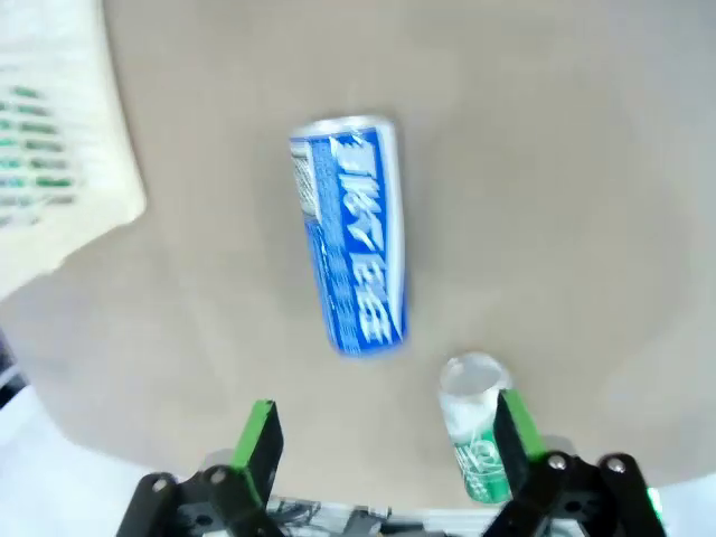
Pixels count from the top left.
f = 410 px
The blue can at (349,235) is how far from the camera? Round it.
The depth of the blue can at (349,235) is 19 cm.
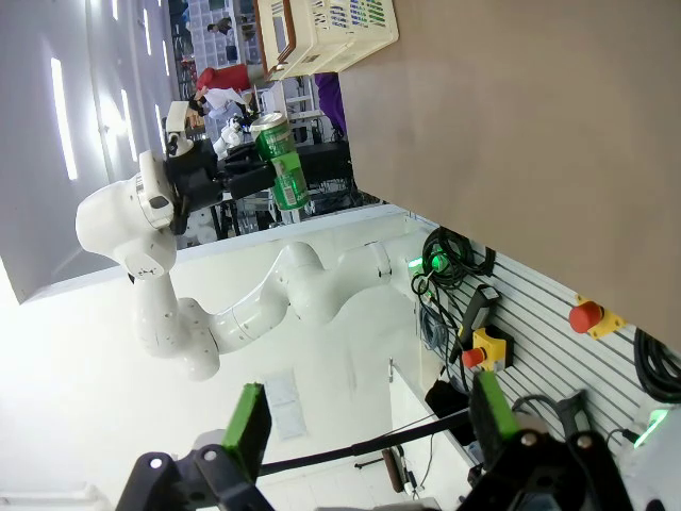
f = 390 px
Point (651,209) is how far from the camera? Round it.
The depth of point (651,209) is 27 cm.
